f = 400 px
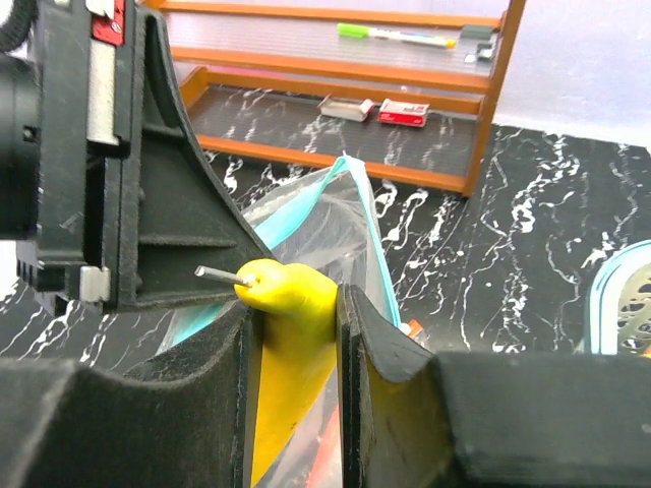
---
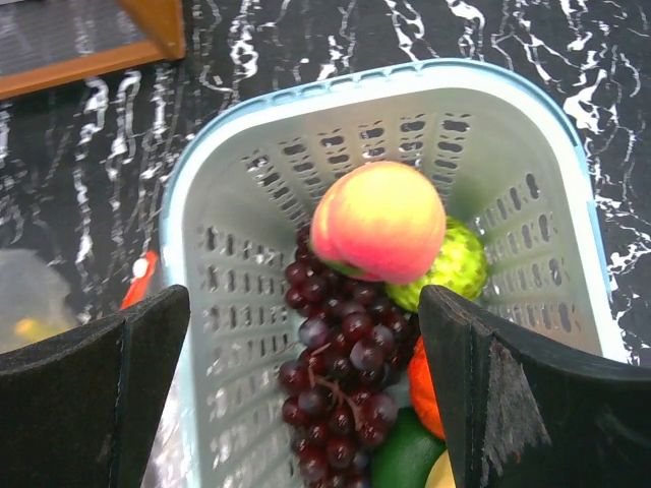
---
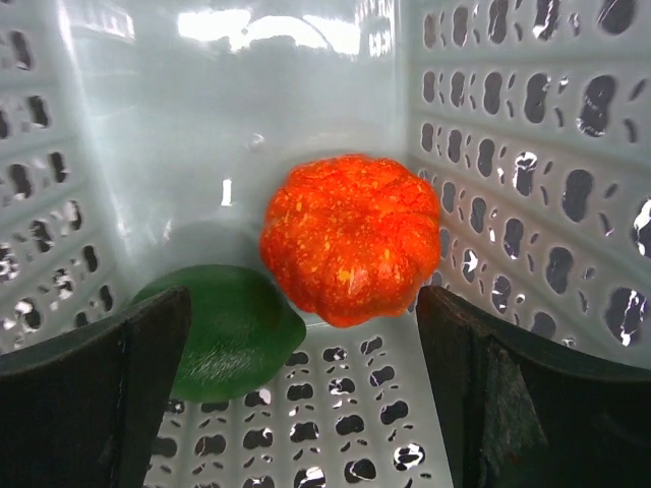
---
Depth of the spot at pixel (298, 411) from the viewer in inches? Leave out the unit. 7.8
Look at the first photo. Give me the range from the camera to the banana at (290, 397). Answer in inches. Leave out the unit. 5.6
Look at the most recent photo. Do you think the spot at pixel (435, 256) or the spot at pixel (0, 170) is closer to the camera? spot at pixel (0, 170)
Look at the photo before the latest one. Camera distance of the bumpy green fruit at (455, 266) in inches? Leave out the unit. 10.2
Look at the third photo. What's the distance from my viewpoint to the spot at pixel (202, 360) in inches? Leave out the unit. 6.9
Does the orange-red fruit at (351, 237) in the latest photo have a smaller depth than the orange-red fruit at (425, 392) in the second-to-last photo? Yes
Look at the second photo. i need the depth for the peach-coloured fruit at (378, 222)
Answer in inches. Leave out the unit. 8.4
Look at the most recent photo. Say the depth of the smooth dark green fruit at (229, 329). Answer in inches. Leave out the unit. 7.1
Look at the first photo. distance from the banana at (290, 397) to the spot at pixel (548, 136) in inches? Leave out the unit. 22.9
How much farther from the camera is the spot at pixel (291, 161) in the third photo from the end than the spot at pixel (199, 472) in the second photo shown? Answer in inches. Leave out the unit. 14.9
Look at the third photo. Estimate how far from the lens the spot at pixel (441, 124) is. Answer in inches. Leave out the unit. 6.9
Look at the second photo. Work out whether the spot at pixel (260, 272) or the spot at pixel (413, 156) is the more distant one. spot at pixel (260, 272)
